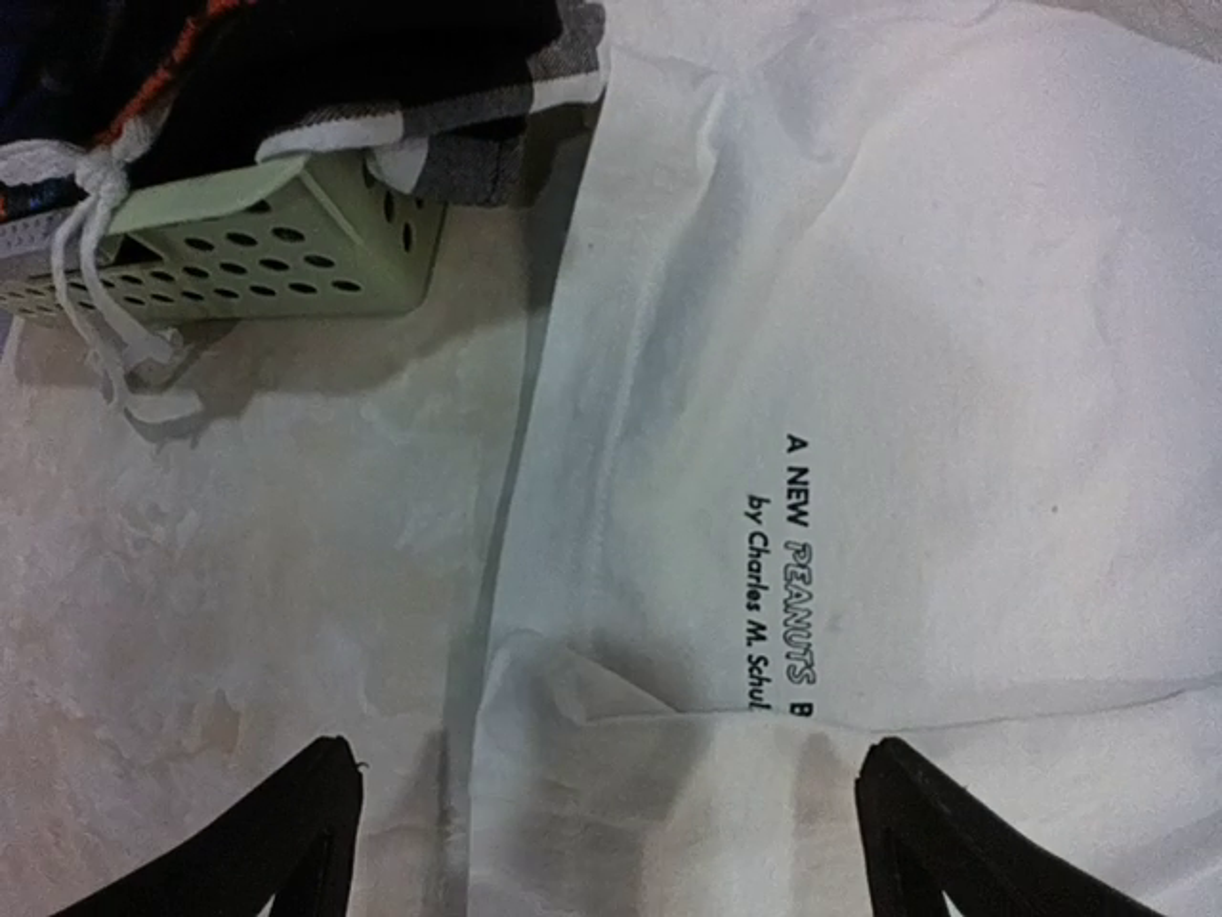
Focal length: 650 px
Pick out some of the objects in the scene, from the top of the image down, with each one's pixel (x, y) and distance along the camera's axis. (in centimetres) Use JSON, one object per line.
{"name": "green plastic basket", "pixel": [291, 235], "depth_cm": 13.8}
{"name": "white cloth", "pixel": [881, 386], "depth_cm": 16.7}
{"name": "white cloth", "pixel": [594, 797], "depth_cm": 14.9}

